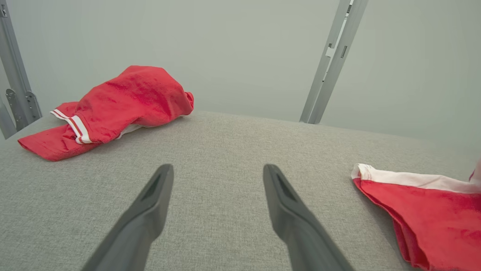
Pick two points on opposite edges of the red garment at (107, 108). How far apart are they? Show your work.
Real size ~ 24.1 cm
Edges: (18, 140), (179, 84)
Apparent size = sqrt((179 - 18)**2 + (140 - 84)**2) = 170 px
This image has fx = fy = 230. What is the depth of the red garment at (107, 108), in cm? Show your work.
Distance from the camera = focal length * real size / apparent size = 230 * 24.1 / 170 = 32.6 cm
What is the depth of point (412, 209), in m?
0.245
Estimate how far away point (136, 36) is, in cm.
66.5
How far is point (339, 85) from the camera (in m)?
0.727
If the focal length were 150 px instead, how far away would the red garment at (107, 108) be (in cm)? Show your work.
Distance from the camera = focal length * real size / apparent size = 150 * 24.1 / 170 = 21.3 cm
